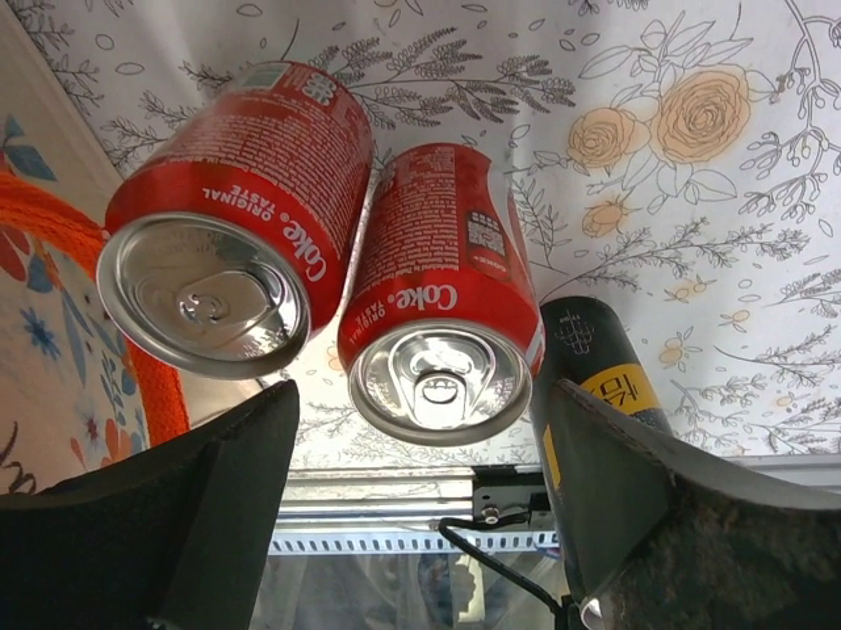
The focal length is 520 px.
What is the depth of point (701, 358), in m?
0.303
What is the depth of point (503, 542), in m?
0.447
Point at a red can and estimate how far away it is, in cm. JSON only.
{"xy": [224, 269], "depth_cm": 12.7}
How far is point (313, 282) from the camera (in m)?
0.134
